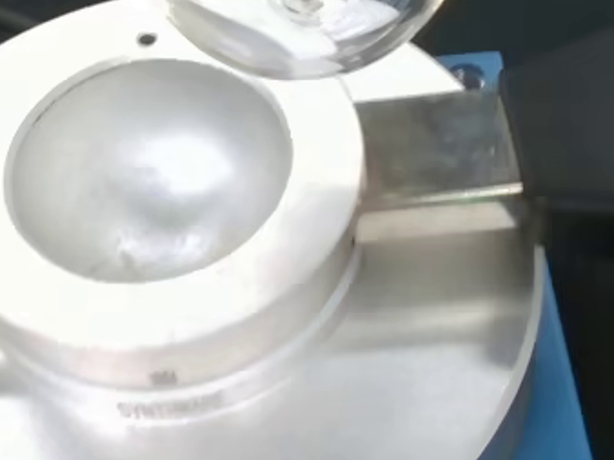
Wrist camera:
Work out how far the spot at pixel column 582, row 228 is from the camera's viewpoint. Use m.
Roughly 0.196 m from the viewpoint.
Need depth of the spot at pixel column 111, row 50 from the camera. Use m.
Depth: 0.217 m.
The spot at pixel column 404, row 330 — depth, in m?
0.208 m, roughly.
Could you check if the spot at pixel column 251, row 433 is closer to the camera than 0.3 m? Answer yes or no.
yes
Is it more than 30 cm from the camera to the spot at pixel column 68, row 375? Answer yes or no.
no
